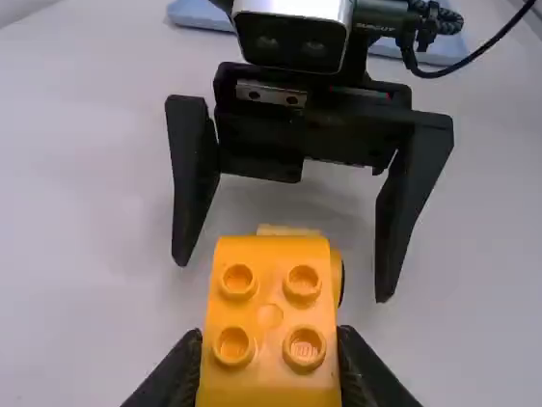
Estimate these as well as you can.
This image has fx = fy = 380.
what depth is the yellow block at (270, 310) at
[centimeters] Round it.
Roughly 9 centimeters from the viewpoint.

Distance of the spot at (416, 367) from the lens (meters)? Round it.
The camera is 0.18 meters from the spot at (416, 367).

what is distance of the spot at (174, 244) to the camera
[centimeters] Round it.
The depth is 17 centimeters.

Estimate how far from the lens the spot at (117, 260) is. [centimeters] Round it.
Roughly 22 centimeters from the viewpoint.

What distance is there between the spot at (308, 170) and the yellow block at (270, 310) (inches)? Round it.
They're about 8 inches apart.

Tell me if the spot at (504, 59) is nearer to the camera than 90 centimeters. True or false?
True

